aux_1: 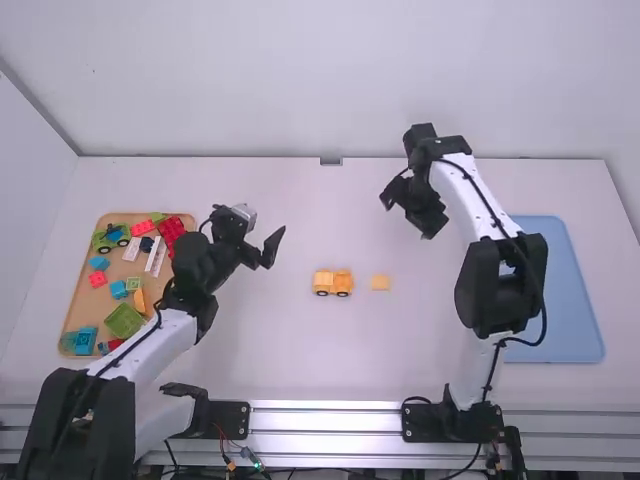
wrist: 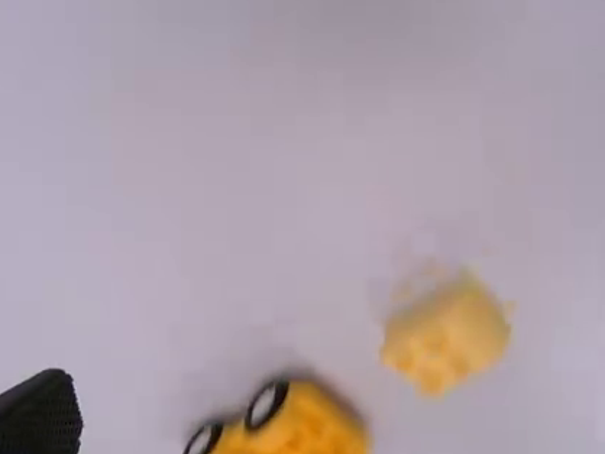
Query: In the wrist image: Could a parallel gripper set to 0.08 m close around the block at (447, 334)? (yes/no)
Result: Yes
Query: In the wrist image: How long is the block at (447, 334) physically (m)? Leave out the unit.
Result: 0.054
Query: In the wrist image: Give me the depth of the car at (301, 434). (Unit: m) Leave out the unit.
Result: 0.265
